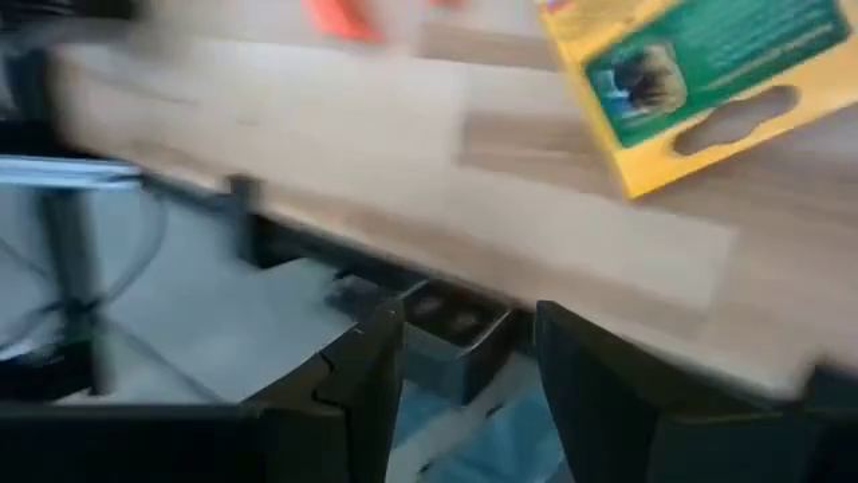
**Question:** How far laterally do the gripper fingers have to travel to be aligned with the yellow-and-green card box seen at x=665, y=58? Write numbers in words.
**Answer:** right sixty-seven millimetres

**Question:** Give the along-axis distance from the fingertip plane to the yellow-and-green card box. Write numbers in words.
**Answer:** sixty millimetres

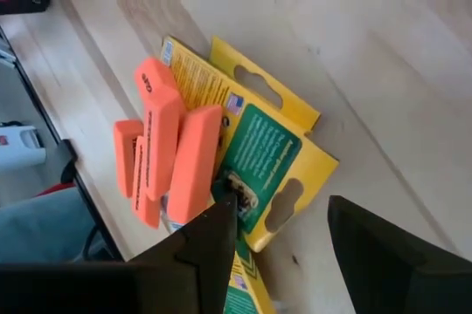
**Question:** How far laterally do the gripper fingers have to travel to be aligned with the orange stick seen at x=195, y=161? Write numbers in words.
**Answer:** left thirty-nine millimetres

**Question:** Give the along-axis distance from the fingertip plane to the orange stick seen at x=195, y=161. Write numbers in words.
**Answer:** twenty-eight millimetres

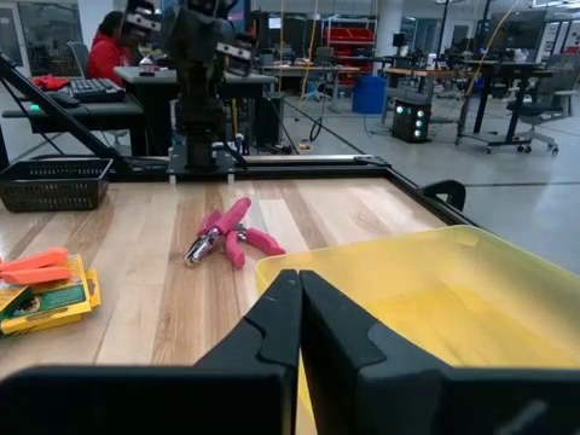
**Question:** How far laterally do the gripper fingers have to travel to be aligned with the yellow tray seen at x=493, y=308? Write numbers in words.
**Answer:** right two hundred twenty-four millimetres

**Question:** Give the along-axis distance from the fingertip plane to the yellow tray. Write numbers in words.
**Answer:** two hundred forty-three millimetres

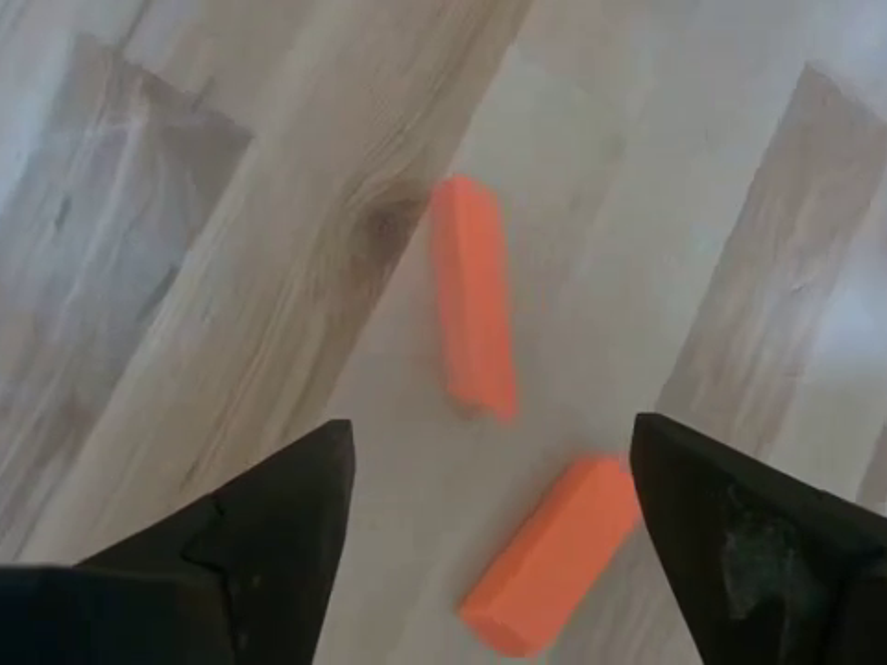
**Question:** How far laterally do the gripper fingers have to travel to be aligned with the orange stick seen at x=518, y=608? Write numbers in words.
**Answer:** right eight millimetres

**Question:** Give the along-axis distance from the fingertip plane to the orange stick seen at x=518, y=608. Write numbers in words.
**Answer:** twenty-four millimetres

